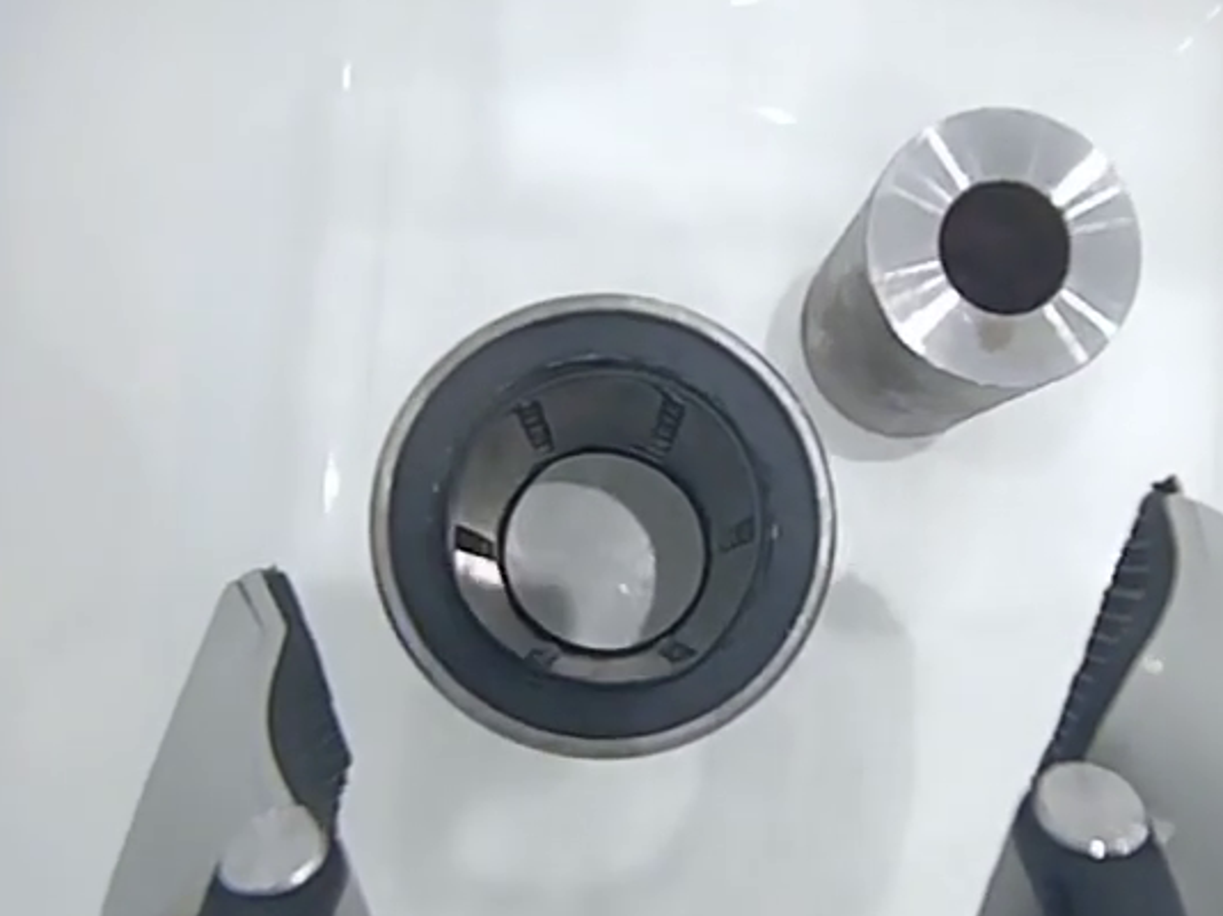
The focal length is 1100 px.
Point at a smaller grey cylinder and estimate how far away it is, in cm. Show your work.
Position in the image: (981, 271)
Edge pixels: (909, 143), (1016, 396)
Span in pixels = sqrt((1016 - 909)^2 + (396 - 143)^2) = 275 px
Actual span ≈ 3.6 cm
Distance from the camera = focal length * actual span / span in pixels = 1100 * 3.6 / 275 = 14.4 cm
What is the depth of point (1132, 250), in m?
0.144
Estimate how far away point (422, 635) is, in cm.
11.7
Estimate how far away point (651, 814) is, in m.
0.188
